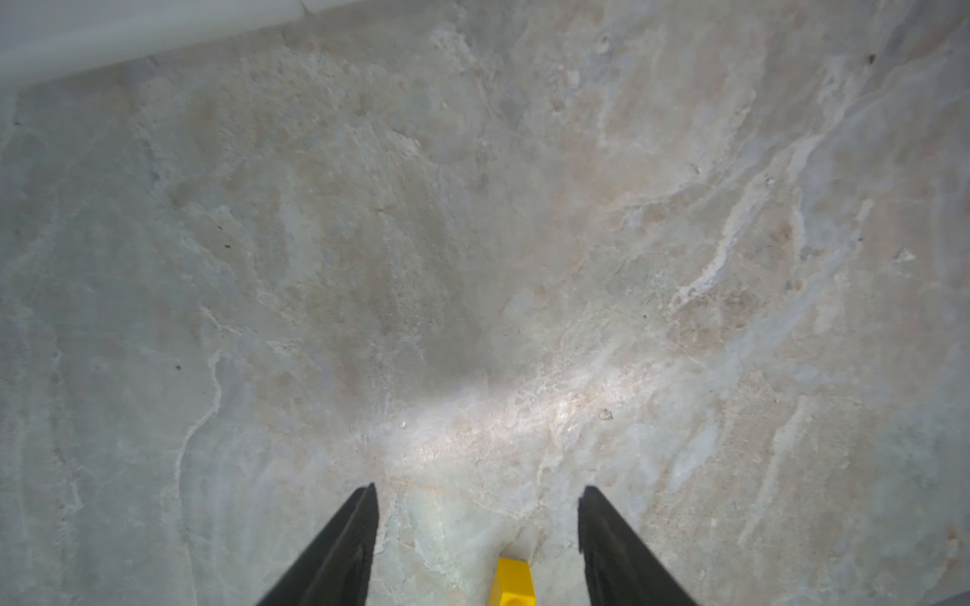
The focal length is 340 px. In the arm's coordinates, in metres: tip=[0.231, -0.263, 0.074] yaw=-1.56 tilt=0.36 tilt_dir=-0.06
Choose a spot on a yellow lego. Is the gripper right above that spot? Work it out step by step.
Yellow lego: at (512, 582)
Going straight down, the gripper lands at: (470, 411)
Offset right in the picture ~ 0.018 m
Offset up in the picture ~ -0.073 m
Picture right, in the arm's axes = (cos(yaw), sin(yaw)) = (cos(-1.56), sin(-1.56)) = (0.011, -1.000)
Picture up, in the arm's axes = (-sin(yaw), cos(yaw)) = (1.000, 0.011)
Move = offset right * picture right + offset up * picture up = 0.018 * (0.011, -1.000) + (-0.073) * (1.000, 0.011) = (-0.073, -0.019) m
Target = tip + move = (0.231, -0.263) + (-0.073, -0.019) = (0.158, -0.282) m
Distance to move = sqrt((-0.073)**2 + (-0.019)**2) = 0.075 m
Lined up (within 0.02 m)? 0.075 >= 0.02, so no
